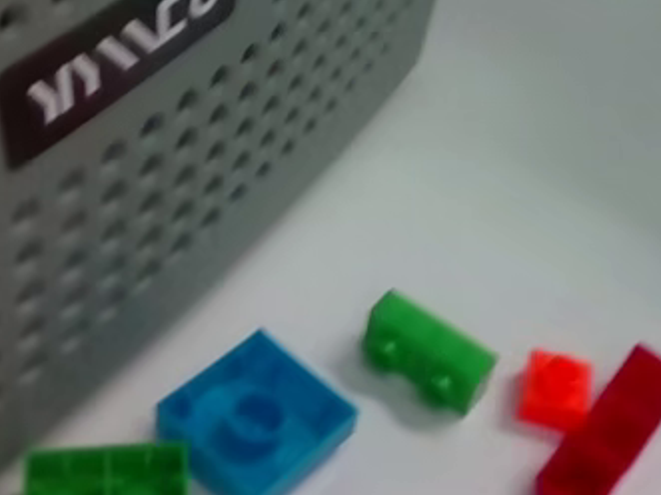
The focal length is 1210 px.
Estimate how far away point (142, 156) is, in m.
0.23
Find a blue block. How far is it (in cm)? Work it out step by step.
Position in the image: (260, 422)
Endpoints: (193, 475), (307, 371)
Span in pixels = sqrt((307 - 193)^2 + (475 - 371)^2) = 154 px
Real span: about 3.3 cm
Distance from the camera = focal length * real span / span in pixels = 1210 * 3.3 / 154 = 25.9 cm
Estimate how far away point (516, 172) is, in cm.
36.4
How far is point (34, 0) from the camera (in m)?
0.18
